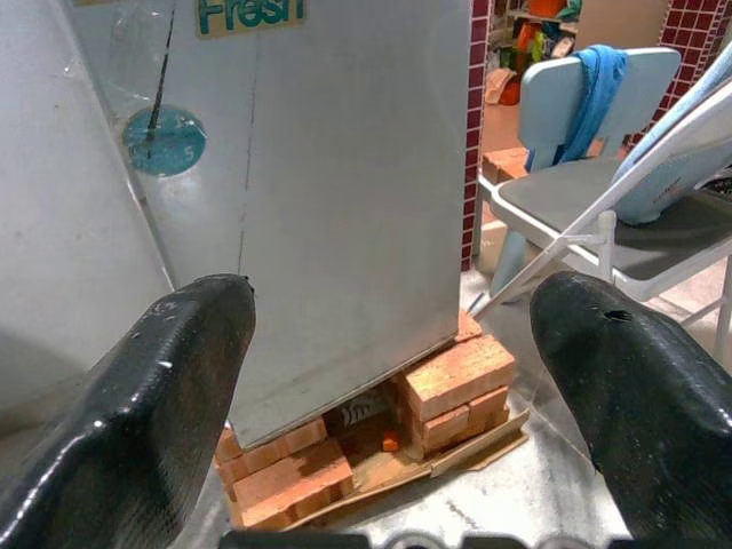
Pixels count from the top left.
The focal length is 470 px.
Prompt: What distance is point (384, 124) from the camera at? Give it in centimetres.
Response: about 59.5 centimetres

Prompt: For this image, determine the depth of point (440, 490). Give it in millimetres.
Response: about 896 millimetres

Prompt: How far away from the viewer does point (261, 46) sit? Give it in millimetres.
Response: about 469 millimetres

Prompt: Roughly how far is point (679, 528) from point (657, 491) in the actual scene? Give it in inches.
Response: about 0.2 inches

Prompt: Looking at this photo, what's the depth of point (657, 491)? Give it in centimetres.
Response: about 6.5 centimetres

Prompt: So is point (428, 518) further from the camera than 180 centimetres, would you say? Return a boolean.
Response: false

